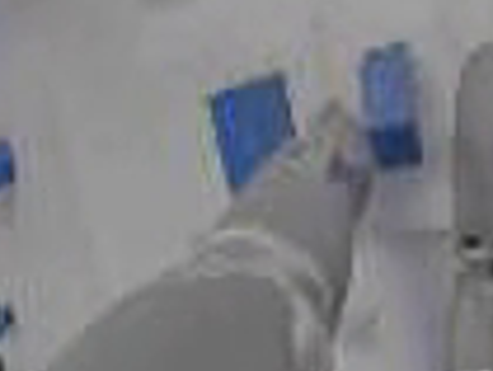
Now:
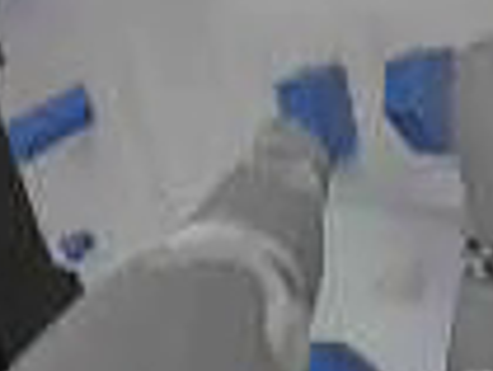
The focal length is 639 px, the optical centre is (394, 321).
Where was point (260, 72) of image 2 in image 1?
[192, 97]
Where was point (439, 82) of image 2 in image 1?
[390, 83]
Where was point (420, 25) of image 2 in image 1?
[367, 23]
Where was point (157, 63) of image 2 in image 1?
[83, 105]
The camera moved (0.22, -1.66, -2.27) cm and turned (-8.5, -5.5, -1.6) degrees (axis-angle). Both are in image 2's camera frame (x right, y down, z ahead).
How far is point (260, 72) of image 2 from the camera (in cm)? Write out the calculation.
Match in image 1: (192, 97)
Lens distortion: too large to triangulate
Depth ≈ 20.3 cm
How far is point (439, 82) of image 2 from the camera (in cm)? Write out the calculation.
Match in image 1: (390, 83)
Lens distortion: too large to triangulate
Depth ≈ 14.6 cm
